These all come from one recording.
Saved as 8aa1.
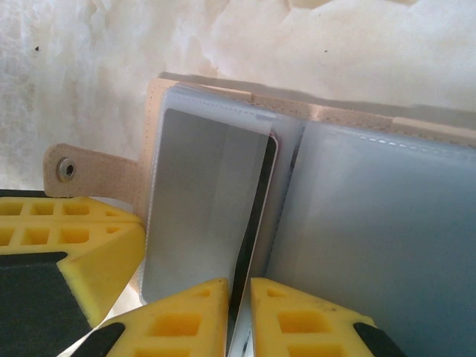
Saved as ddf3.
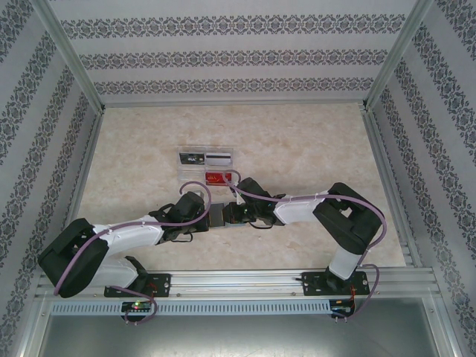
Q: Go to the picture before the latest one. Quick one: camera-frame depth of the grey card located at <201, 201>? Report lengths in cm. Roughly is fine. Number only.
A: 10
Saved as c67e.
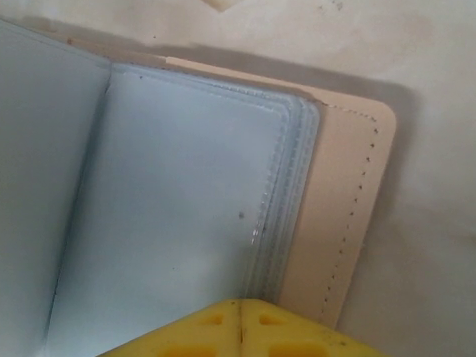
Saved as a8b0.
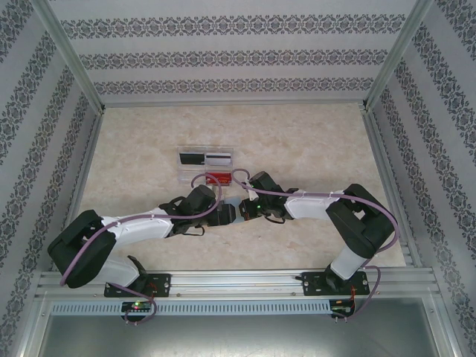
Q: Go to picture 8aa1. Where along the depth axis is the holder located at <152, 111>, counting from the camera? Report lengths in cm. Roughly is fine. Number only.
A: 14
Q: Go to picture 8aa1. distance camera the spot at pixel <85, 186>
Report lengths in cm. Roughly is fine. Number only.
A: 13
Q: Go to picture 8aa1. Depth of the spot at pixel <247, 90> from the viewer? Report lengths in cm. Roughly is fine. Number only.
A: 10
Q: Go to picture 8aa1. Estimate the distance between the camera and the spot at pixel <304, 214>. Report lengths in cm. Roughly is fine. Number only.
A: 8
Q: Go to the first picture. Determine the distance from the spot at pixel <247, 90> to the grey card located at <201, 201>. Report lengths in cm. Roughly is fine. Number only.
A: 4
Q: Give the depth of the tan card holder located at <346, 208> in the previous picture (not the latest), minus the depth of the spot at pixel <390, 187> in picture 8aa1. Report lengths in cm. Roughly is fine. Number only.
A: 2
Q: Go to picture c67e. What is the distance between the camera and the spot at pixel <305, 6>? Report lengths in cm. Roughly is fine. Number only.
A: 9
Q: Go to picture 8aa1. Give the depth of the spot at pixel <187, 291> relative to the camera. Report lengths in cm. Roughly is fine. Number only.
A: 8
